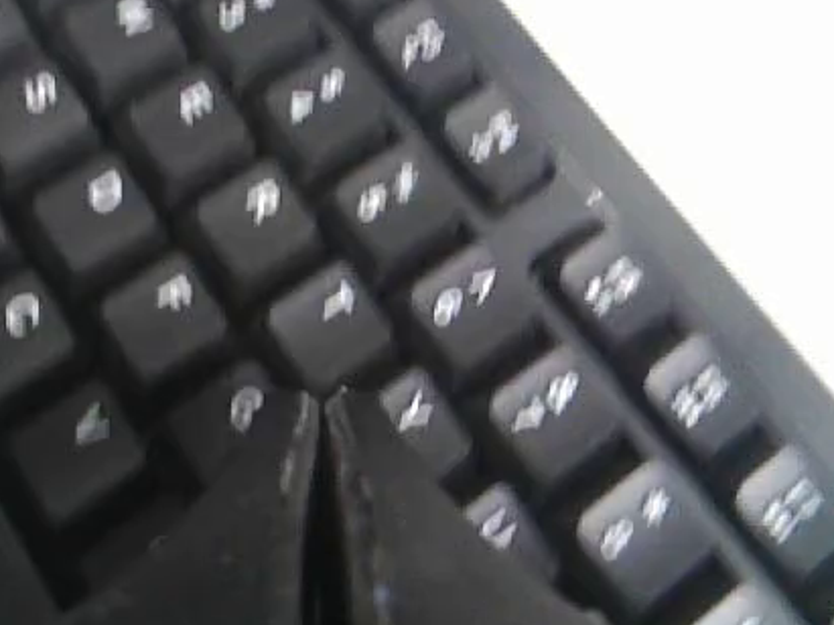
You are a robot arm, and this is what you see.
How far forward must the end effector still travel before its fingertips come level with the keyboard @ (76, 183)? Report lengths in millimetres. 41 mm.
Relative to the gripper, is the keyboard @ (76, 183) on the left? Yes.
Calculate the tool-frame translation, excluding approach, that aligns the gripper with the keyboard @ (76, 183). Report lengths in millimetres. Left: 35 mm; up: 29 mm.
